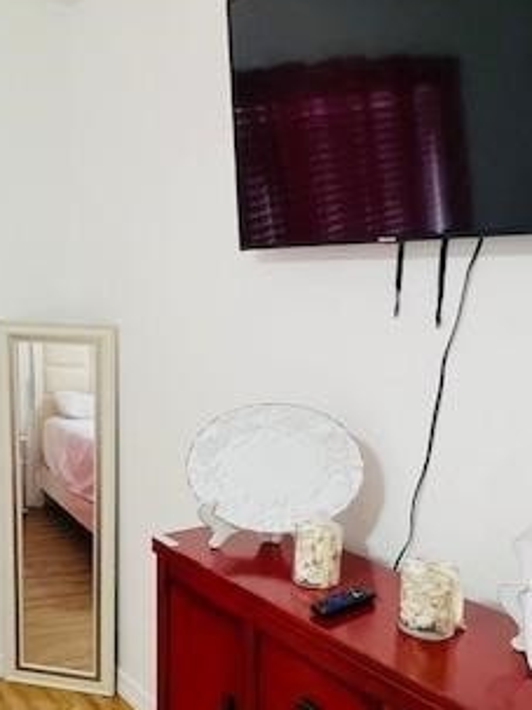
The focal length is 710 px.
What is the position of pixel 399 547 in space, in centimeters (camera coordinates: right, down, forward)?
(29, 42, 149)

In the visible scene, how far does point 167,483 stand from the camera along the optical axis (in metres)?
2.22

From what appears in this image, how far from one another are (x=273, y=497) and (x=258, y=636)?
1.21 ft

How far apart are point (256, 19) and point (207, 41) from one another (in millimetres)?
430

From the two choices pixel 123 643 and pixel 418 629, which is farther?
pixel 123 643

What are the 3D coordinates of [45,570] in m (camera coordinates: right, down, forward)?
(-0.83, 0.81, 2.51)

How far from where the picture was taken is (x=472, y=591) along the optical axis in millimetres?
1346

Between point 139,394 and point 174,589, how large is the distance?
3.13ft

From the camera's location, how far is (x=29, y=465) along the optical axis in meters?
2.51

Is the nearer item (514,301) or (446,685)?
(446,685)

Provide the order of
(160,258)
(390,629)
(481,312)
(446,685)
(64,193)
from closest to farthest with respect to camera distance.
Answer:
(446,685) < (390,629) < (481,312) < (160,258) < (64,193)

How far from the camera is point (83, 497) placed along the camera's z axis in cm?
248

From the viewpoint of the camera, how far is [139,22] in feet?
7.67

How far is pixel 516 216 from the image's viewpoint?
1.21 meters

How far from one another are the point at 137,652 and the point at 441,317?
1665 mm

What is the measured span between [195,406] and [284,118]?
849 mm

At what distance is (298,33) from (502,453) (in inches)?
36.9

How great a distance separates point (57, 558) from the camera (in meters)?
2.51

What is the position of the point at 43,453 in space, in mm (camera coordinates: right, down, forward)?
(-817, 367, 2525)

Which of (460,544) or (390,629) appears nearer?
(390,629)

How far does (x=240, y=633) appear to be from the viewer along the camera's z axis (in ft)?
4.36

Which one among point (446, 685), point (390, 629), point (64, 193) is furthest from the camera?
point (64, 193)

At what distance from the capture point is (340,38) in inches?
57.8
